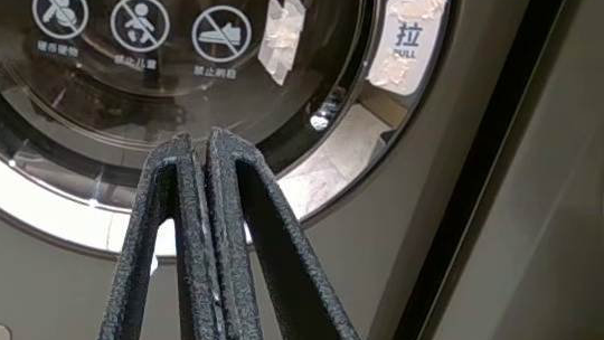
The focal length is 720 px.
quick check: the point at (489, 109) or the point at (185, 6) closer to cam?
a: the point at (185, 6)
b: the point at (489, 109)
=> a
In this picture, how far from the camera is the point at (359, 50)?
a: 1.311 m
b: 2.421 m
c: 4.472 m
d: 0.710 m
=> d
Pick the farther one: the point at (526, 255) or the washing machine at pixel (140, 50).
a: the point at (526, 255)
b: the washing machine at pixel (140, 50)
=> a
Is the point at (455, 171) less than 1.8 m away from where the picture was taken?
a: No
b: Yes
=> b
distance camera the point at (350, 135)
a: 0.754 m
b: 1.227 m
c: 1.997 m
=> a
